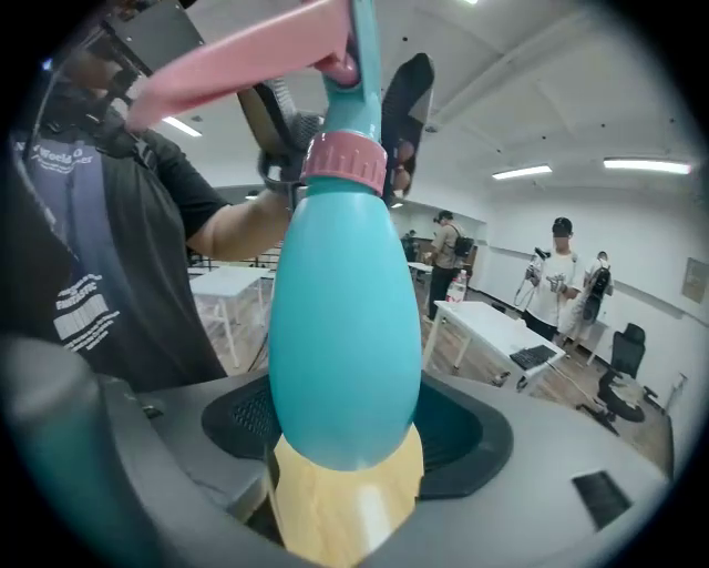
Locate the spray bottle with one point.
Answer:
[343, 323]

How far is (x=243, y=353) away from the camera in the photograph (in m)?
1.571

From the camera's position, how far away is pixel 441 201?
4.051m

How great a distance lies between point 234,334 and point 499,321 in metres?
2.810

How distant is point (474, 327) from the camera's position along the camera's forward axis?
96.7cm

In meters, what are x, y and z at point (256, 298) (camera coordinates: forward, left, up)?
(2.898, 1.783, -0.285)

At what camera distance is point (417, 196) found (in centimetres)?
394.6

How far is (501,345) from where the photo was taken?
761mm

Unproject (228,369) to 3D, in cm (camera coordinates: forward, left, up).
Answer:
(130.6, 119.0, -83.6)

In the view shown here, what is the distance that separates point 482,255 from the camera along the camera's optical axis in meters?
4.844

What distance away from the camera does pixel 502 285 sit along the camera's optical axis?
411.3 cm

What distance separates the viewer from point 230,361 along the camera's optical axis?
1420mm

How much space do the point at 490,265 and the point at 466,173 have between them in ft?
9.760

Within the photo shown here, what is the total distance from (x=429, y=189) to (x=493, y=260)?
10.229 feet
